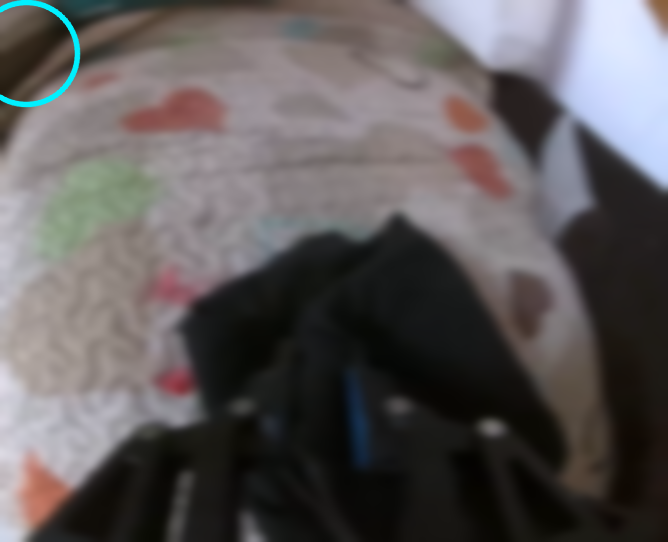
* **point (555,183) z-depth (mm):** 328
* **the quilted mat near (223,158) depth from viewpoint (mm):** 211
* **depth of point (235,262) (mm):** 184
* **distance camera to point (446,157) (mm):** 299
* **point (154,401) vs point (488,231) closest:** point (154,401)
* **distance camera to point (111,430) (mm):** 112
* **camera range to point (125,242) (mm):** 158
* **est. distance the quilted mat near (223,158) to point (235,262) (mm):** 89
